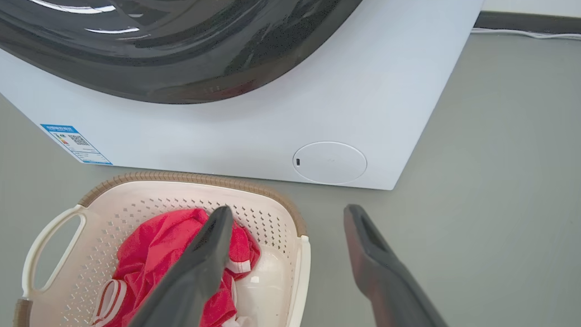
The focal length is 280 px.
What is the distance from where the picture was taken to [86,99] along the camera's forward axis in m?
0.358

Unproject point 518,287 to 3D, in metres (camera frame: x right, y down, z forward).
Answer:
(0.309, 0.167, 0.361)

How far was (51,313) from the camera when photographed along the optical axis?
0.290 m

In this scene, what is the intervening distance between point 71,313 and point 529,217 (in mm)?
646

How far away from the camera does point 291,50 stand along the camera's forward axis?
222mm

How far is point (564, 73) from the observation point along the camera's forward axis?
56.1cm

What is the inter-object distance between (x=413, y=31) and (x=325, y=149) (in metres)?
0.185

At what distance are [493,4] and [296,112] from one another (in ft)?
1.903

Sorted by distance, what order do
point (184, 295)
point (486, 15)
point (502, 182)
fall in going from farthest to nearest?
point (486, 15), point (502, 182), point (184, 295)

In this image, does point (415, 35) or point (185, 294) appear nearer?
point (185, 294)

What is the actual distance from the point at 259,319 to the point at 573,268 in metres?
0.439

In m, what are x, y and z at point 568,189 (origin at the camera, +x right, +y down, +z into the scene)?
(0.447, 0.041, 0.428)

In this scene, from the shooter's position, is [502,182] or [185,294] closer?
[185,294]

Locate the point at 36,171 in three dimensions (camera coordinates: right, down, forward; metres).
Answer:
(-0.537, 0.016, 0.541)

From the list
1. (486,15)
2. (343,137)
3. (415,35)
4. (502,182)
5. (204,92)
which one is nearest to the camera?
(415,35)

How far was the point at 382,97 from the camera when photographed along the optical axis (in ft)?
0.961

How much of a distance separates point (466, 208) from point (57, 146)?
0.811 meters

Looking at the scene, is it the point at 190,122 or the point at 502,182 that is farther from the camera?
the point at 502,182

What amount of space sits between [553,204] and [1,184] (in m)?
1.026

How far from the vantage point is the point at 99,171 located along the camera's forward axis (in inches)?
20.65

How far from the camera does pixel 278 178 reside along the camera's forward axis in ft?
1.525

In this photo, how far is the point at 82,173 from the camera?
52.7 cm

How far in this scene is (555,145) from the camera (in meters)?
0.471
